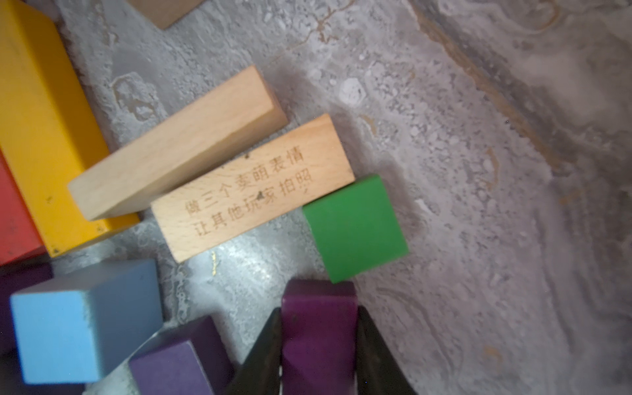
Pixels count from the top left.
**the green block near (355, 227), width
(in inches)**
Approximately 1.2 inches.

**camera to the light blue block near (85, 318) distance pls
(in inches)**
Depth: 2.9 inches.

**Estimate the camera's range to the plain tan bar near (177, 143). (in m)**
Its depth is about 0.072 meters.

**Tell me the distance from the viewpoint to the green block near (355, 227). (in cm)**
It's 8.0 centimeters away.

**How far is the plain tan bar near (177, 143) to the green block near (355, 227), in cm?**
I get 6.5 centimeters.

